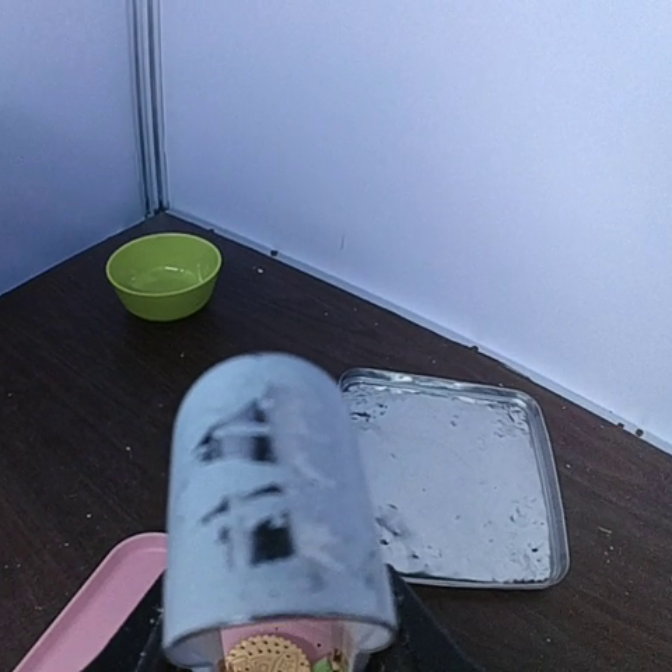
Operator: When adding a border on one side to centre the pink tray near x=104, y=602, which side gets the border, left or right?
(A) right (B) left
Robot: (B) left
Operator: If I add a logo on one half, which half makes it overlap the lime-green bowl near x=163, y=273, right or left?
(A) left (B) right
Robot: (A) left
